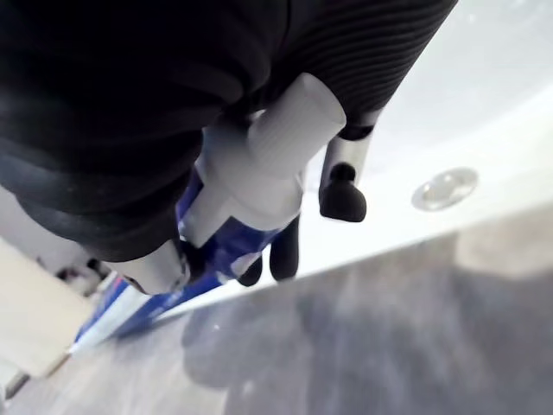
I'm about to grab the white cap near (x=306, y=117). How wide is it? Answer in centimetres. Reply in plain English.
Side to side, the width of the white cap near (x=306, y=117) is about 1.9 cm.
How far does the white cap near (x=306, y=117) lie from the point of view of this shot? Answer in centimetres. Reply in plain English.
Measured from the camera, the white cap near (x=306, y=117) is 7.2 cm away.
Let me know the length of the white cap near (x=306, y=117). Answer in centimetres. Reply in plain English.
The object referred to as the white cap near (x=306, y=117) is roughly 3.0 cm long.
